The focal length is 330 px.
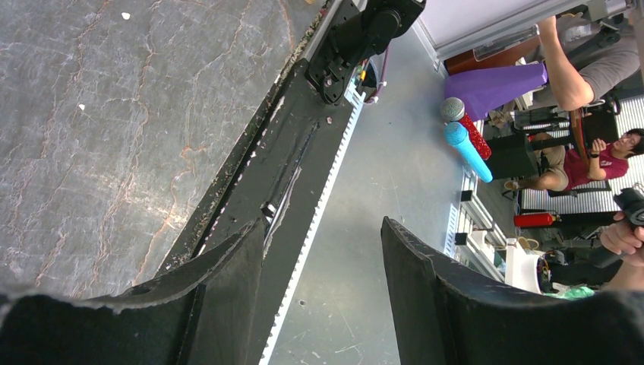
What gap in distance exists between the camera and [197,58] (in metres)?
0.34

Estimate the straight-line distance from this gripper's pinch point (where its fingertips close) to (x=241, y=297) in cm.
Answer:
5.5

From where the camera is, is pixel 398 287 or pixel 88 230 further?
pixel 88 230

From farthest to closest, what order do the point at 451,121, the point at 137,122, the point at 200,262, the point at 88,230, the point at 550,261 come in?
the point at 550,261
the point at 451,121
the point at 137,122
the point at 88,230
the point at 200,262

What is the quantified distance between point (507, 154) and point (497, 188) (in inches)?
31.30

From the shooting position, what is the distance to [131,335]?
4.9 cm

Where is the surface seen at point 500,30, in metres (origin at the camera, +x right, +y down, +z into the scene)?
(0.373, -0.329, 0.701)

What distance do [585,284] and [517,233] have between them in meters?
3.72

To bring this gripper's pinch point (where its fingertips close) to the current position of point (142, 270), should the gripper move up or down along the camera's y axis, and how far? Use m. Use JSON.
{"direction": "down", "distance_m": 0.055}

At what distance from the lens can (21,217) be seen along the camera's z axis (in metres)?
0.23

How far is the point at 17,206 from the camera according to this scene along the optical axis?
22.8 centimetres

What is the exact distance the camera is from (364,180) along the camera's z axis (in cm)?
51.7

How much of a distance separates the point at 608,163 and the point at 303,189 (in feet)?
11.32

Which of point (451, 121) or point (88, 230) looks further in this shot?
point (451, 121)

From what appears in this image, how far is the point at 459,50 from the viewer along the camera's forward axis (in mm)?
766

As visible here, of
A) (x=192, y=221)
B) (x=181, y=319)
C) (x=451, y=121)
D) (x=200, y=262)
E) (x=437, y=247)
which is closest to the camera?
(x=181, y=319)

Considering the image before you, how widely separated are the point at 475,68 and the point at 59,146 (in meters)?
0.82

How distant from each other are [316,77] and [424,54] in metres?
0.40

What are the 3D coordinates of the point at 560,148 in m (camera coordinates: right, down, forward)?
(2.355, -0.357, 3.289)

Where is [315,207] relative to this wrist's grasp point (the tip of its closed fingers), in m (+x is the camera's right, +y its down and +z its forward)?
(-0.013, 0.013, 0.282)

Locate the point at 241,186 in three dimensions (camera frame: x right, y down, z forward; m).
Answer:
(-0.094, 0.003, 0.358)

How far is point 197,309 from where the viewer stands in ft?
0.23

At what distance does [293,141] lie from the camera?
1.385 feet

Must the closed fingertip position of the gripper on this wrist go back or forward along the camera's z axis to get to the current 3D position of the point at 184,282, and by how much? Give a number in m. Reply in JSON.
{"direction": "back", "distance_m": 0.071}

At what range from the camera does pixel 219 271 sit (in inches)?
3.40

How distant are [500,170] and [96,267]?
11.395ft

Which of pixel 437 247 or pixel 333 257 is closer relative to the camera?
pixel 333 257
